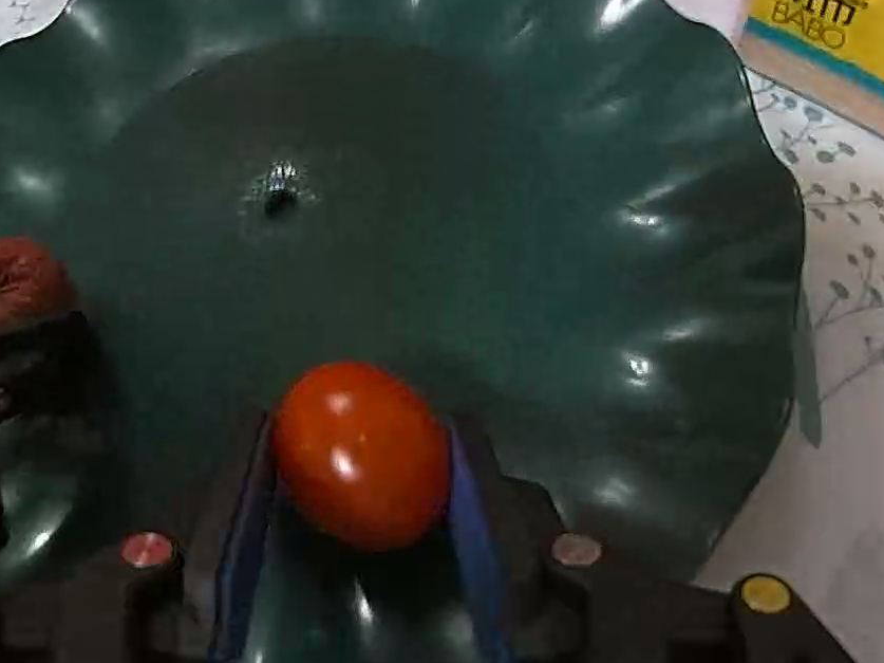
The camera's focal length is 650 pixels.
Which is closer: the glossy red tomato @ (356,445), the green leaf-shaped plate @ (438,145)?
glossy red tomato

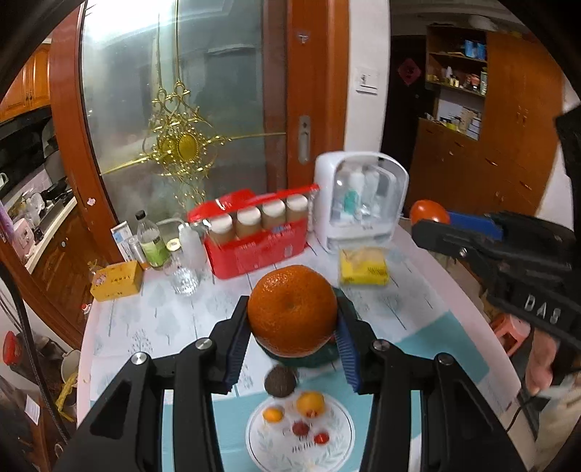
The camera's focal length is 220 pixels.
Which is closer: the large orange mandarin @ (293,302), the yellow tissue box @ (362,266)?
large orange mandarin

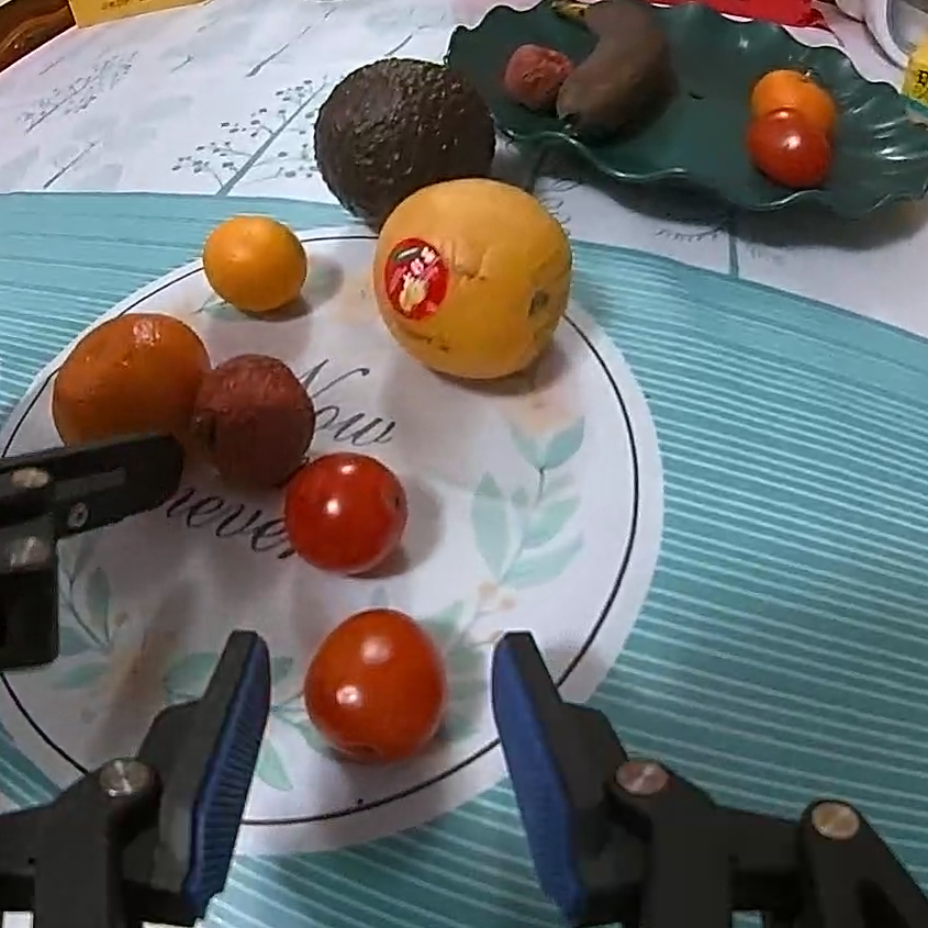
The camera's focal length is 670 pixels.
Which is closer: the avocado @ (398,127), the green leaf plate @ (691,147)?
avocado

